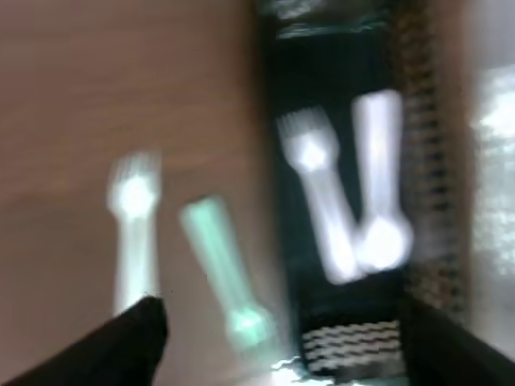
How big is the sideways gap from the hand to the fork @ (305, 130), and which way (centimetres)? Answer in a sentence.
My estimate is 2.5 cm to the right.

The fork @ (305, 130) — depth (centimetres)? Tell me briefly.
Close to 31.3 cm.

